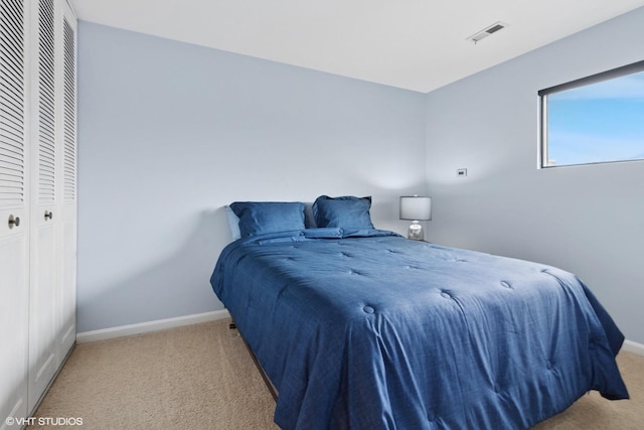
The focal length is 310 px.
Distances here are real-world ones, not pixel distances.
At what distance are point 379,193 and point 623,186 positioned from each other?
2.05 m

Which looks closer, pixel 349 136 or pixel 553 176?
pixel 553 176

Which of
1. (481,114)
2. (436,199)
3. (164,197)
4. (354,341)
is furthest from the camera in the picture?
(436,199)

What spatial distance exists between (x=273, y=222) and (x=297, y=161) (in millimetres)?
831

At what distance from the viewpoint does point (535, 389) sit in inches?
51.0

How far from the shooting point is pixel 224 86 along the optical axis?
2.80m

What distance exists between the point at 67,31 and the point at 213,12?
0.97m

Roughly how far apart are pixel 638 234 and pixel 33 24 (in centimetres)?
384

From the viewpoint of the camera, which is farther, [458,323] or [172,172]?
[172,172]

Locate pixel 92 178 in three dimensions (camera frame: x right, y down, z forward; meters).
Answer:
(-1.76, -0.28, 2.35)

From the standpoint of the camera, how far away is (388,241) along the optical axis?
257cm

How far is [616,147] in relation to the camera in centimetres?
237

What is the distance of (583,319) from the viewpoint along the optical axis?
147 centimetres

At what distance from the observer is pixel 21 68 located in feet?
4.50

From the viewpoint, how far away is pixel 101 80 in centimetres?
237

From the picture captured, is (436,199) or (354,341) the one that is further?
(436,199)

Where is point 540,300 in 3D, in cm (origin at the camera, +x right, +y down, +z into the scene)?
(98, 38, 137)

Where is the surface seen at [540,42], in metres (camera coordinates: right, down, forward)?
(1.88, -1.48, 2.64)

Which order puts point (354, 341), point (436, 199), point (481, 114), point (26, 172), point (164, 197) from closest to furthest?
point (354, 341)
point (26, 172)
point (164, 197)
point (481, 114)
point (436, 199)

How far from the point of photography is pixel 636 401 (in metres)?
1.64

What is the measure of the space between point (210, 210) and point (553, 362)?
255 cm

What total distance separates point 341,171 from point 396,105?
1.17 m

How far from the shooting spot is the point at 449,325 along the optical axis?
3.67 feet
